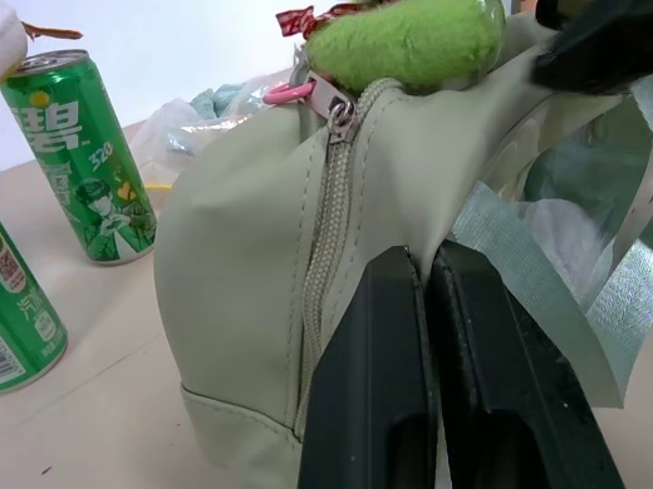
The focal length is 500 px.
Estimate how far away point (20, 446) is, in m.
0.24
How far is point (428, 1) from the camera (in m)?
0.13
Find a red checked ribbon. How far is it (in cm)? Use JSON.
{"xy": [296, 20], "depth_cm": 16.1}
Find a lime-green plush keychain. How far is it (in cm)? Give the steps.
Position in the image: (431, 39)
Edge pixels: (312, 68), (503, 24)
Apparent span = √((503 − 312)² + (68 − 24)²) = 196 px
Physical span ≈ 5.3 cm
Depth = focal length × physical span / apparent span = 500 × 5.3 / 196 = 13.5 cm
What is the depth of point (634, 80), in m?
0.12
